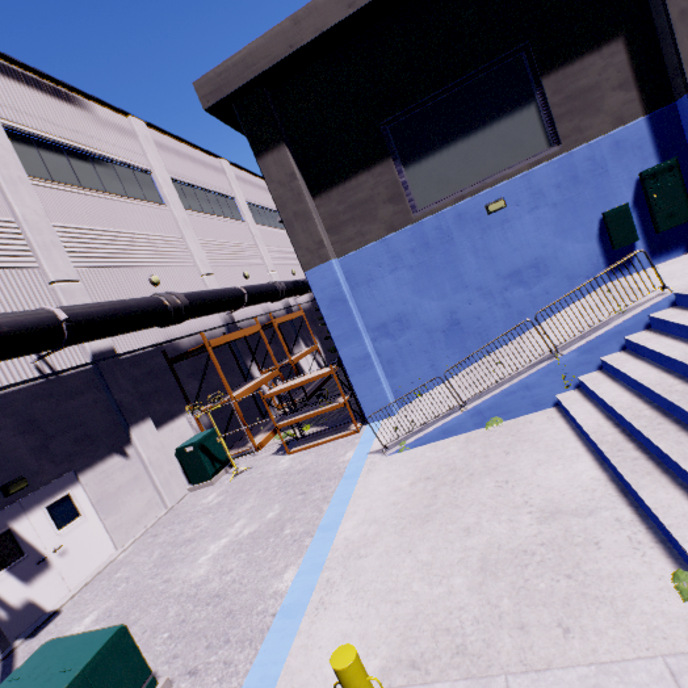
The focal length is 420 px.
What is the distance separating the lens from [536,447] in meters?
7.48

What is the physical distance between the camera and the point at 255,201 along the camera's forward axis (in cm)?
3035

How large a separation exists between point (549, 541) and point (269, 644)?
12.6 ft

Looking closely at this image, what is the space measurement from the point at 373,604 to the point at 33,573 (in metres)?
8.47

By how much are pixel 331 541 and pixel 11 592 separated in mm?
7217

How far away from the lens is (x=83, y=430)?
11470 mm

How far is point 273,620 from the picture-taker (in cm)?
569

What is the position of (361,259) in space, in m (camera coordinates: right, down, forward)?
(0.53, -2.47, 12.69)

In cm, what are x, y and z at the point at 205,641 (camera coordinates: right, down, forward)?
(-204, 440, 590)

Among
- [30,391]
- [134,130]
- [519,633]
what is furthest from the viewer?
[134,130]

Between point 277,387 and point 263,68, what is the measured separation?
29.0ft

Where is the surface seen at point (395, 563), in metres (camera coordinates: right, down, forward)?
(0.75, 3.18, 5.83)

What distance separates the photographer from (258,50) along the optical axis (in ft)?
37.3

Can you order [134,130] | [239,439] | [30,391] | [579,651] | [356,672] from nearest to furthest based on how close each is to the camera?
[356,672] < [579,651] < [30,391] < [239,439] < [134,130]

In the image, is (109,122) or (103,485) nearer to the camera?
(103,485)

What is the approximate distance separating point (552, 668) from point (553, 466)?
3.65 metres

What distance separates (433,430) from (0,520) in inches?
384

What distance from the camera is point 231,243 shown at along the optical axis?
24.4m

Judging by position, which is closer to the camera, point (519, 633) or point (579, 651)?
point (579, 651)

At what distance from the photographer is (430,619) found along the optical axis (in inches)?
182

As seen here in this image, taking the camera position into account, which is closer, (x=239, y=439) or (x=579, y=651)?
(x=579, y=651)

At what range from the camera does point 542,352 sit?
375 inches

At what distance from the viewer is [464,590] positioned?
4850 millimetres
